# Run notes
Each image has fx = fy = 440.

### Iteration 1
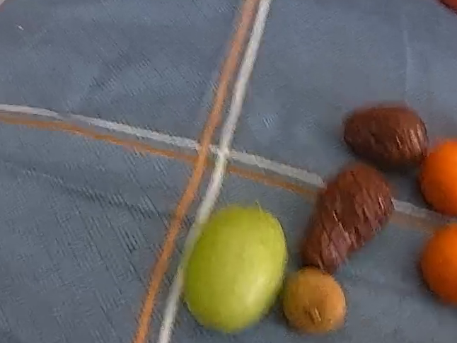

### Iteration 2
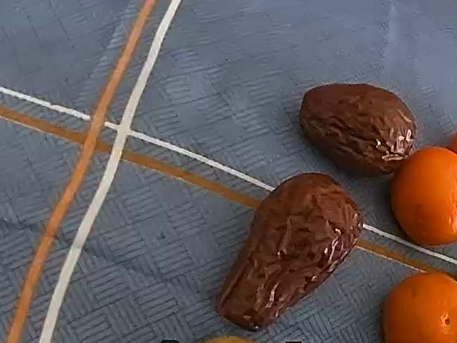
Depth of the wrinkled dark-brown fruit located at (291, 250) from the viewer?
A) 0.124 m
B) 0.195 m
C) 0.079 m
A) 0.124 m
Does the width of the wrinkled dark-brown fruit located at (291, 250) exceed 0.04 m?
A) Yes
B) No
B) No
